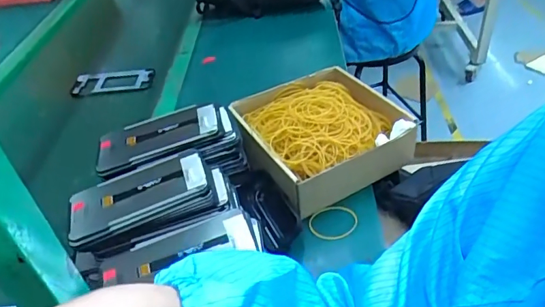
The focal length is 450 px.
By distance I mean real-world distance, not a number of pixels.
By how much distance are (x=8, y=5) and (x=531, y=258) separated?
1472 millimetres

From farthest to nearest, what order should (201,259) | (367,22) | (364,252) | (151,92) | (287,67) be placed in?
(367,22), (287,67), (151,92), (364,252), (201,259)

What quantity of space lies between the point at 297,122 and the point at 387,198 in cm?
15.8

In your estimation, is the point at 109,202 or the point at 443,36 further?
the point at 443,36

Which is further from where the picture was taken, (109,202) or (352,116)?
(352,116)

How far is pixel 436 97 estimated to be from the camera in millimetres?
2201

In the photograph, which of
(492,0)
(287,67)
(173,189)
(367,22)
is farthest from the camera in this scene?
(492,0)

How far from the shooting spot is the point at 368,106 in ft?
2.114

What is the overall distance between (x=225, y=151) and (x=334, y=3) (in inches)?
25.35

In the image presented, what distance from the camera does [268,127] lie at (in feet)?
2.001

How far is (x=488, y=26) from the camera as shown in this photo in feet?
7.392

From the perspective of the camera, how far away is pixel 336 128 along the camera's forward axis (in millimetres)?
585

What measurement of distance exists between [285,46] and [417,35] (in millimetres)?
717

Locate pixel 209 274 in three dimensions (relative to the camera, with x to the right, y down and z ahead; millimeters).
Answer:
(-37, 71, 265)

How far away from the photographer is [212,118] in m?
0.572

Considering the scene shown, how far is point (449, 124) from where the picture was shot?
212.8 cm

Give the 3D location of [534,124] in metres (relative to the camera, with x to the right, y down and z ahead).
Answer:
(0.148, -0.016, 0.254)

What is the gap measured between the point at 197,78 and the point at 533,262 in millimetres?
844

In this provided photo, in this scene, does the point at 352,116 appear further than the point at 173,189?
Yes

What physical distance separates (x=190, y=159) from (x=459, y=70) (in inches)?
86.43

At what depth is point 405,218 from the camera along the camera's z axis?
0.625m

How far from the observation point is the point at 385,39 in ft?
4.749

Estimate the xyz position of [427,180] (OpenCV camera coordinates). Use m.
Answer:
(0.203, 0.035, 0.591)
